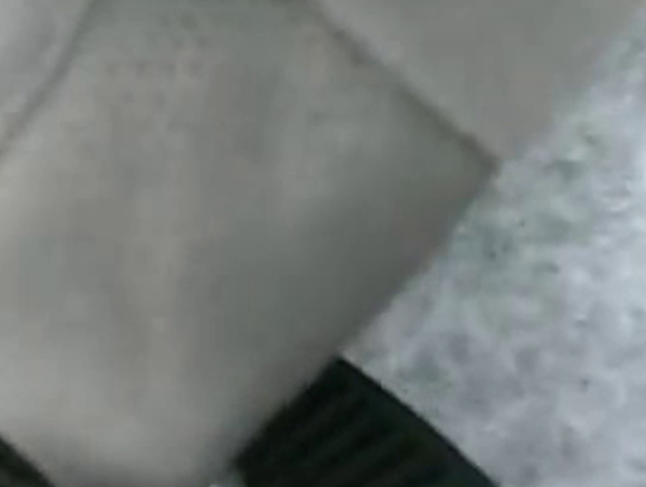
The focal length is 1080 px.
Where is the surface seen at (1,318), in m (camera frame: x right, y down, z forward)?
(-0.027, 0.006, 0.090)

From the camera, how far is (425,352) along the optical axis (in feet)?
0.357

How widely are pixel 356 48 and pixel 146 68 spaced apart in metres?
0.016

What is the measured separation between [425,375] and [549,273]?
1.8 centimetres

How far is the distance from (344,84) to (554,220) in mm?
25

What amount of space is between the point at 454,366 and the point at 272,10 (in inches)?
1.75

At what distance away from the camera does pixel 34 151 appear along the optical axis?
84 mm

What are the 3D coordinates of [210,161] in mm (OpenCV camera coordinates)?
(-9, -6, 85)

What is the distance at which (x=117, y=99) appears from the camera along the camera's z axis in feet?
0.271

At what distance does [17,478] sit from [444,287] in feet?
0.140

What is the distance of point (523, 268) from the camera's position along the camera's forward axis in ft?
0.331

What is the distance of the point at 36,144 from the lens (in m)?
0.084

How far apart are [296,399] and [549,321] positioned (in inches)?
1.00

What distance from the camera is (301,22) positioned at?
3.20 inches

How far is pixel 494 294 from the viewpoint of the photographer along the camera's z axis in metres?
0.103

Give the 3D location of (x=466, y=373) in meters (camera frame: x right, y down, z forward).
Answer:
(0.014, 0.013, 0.110)

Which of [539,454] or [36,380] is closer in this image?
[36,380]

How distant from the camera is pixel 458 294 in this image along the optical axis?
0.104m

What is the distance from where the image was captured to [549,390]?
110mm
